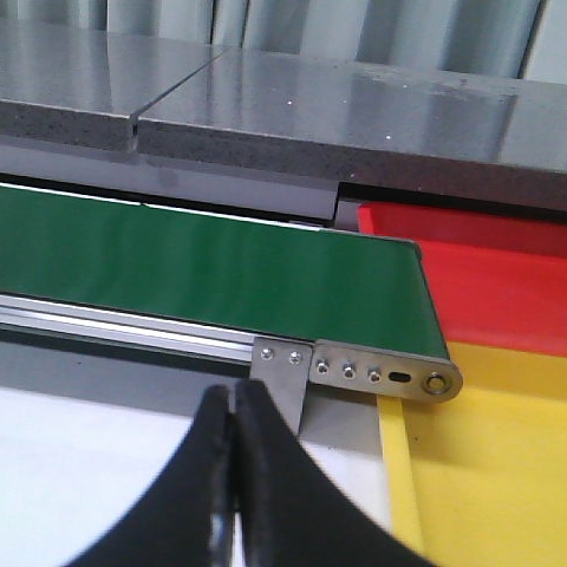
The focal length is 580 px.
In standard image coordinates, is the x value of the green conveyor belt @ (139, 259) greater than half the image width?
=> no
In the camera's view, which way, left or right, should the green conveyor belt @ (139, 259) be pushed to move it away from the gripper?
=> left
